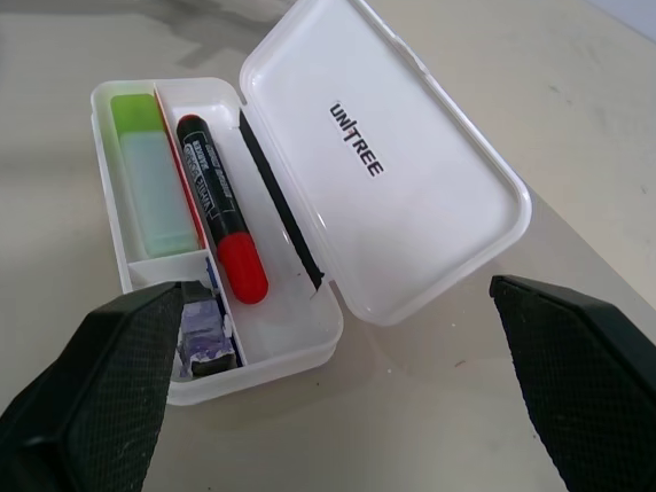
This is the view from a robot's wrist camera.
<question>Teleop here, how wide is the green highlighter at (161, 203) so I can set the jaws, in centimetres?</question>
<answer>2.6 centimetres</answer>
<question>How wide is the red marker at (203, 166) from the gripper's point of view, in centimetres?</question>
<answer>1.7 centimetres</answer>
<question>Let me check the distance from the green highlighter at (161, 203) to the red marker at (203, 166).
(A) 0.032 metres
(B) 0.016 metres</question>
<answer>(A) 0.032 metres</answer>
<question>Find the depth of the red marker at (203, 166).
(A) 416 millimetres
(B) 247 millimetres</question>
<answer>(B) 247 millimetres</answer>
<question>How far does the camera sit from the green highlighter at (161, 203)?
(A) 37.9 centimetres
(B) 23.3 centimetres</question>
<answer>(B) 23.3 centimetres</answer>
